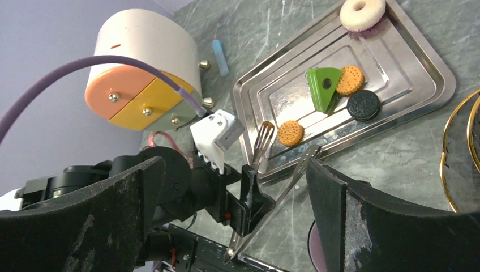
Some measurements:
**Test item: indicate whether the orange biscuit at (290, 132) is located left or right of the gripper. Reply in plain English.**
The orange biscuit at (290, 132) is positioned to the gripper's right.

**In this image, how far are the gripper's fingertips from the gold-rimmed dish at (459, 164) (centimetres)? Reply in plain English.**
The distance from the fingertips to the gold-rimmed dish at (459, 164) is 30.0 centimetres.

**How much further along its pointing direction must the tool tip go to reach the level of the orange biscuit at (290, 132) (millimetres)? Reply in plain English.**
Only counting the approach direction, the orange biscuit at (290, 132) is forward of the fingertip plane by 205 millimetres.

